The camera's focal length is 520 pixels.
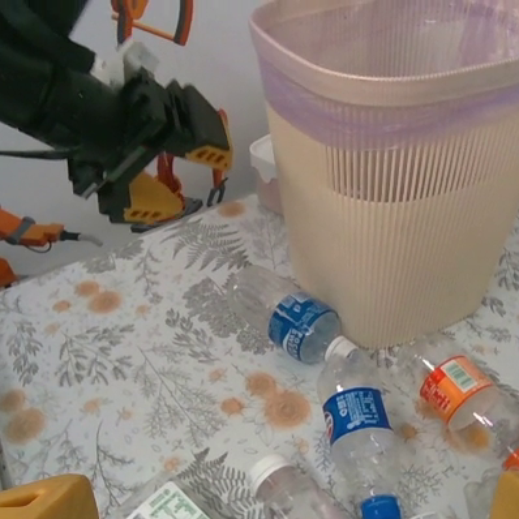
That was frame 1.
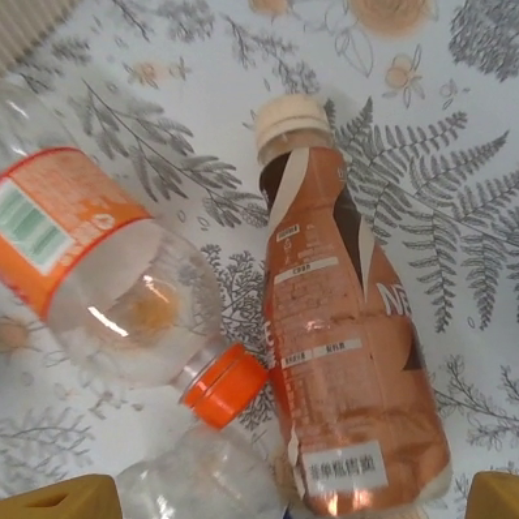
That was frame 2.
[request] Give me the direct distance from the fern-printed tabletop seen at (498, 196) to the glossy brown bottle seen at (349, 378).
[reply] 13.1 cm
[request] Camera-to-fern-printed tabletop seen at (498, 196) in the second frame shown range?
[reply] 24.0 cm
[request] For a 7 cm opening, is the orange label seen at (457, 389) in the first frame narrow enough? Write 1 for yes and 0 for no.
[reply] 1
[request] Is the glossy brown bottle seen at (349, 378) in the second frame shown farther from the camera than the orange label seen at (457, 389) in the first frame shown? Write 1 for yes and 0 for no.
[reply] 0
